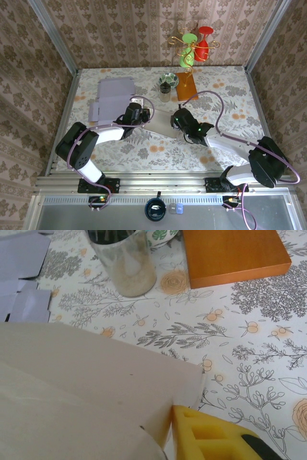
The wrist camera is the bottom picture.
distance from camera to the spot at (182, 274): 0.27 m.
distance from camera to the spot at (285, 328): 0.21 m.
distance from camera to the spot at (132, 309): 0.26 m.
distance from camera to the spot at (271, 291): 0.23 m.
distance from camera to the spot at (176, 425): 0.08 m.
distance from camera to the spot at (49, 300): 0.30 m.
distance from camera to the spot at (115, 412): 0.08 m.
